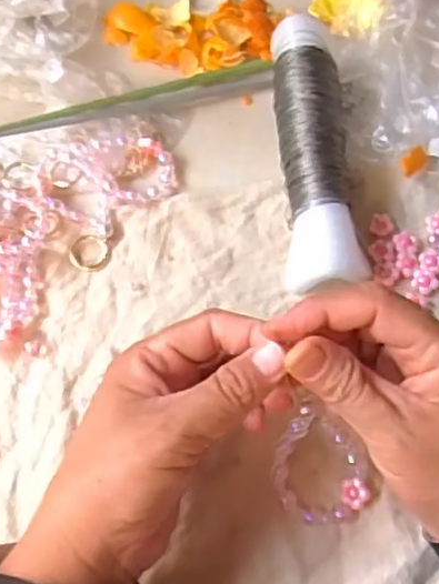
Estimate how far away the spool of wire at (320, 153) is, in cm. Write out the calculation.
Opposite edges: (310, 15), (326, 282)
True span ≈ 16.6 cm
Span in pixels = √((326 - 310)² + (282 - 15)²) = 267 px
Focal length ≈ 680 px
Distance = focal length · true span / span in pixels = 680 · 16.6 / 267 = 42.3 cm
